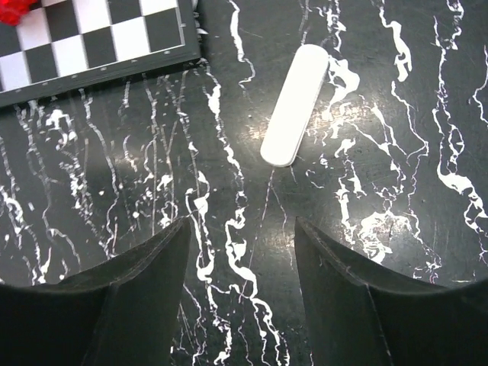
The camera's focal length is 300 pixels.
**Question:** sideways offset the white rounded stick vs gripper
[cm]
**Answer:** 4.9 cm right

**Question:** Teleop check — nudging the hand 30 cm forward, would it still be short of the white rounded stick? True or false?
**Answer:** false

